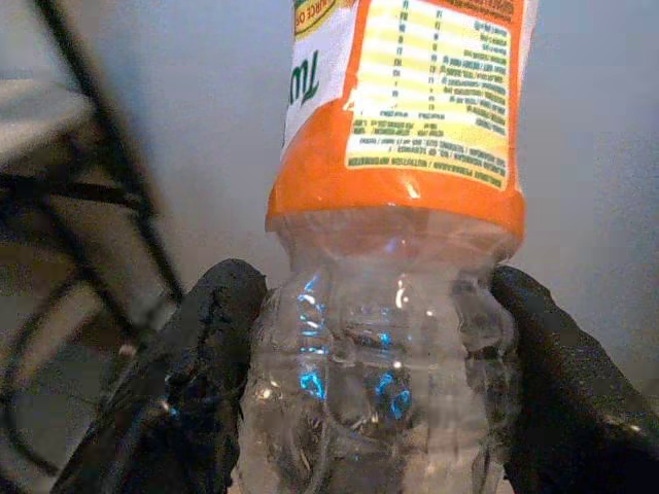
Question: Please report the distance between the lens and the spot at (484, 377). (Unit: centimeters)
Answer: 6.9

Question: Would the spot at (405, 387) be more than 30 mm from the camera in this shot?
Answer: Yes

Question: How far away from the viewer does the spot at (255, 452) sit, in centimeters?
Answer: 7.1

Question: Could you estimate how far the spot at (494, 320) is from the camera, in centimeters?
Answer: 7.2

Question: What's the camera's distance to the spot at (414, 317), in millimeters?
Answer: 70

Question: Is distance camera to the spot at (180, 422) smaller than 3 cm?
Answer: No

